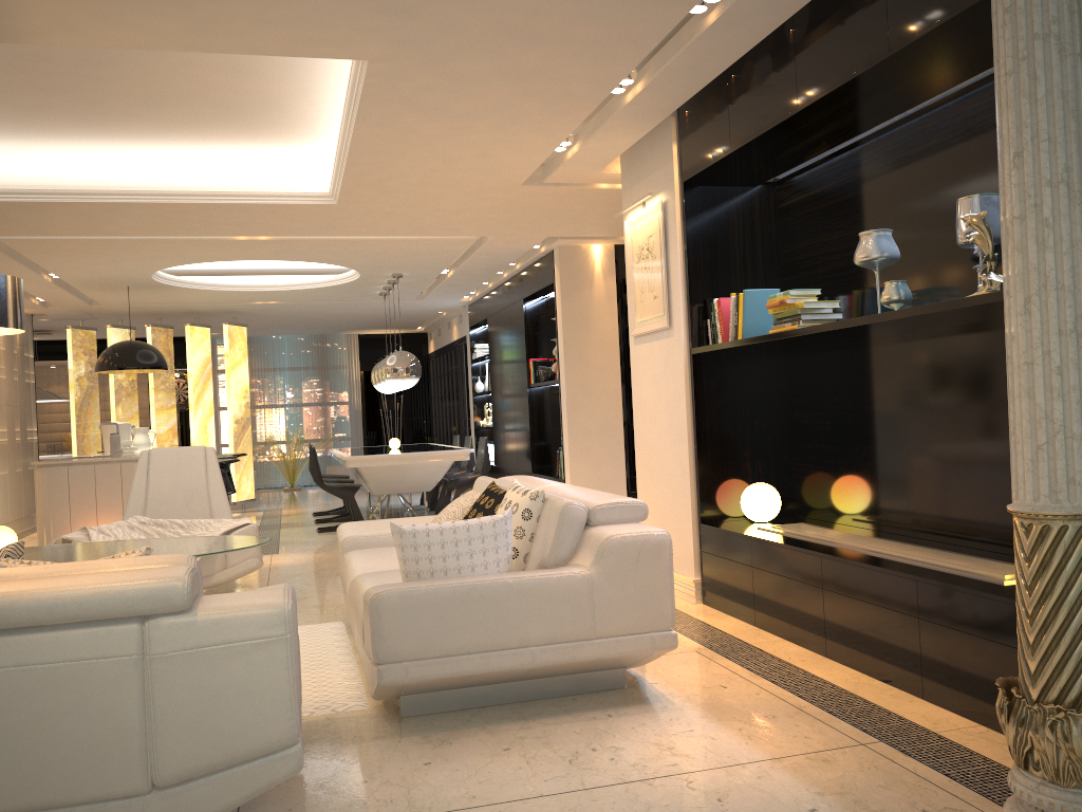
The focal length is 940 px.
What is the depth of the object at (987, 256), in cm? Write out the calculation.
Opposite edges: (976, 213), (989, 292)
Actual span: about 26.9 cm
Apparent span = sqrt((989 - 976)^2 + (292 - 213)^2) = 80 px
Depth = focal length * actual span / apparent span = 940 * 26.9 / 80 = 316.1 cm
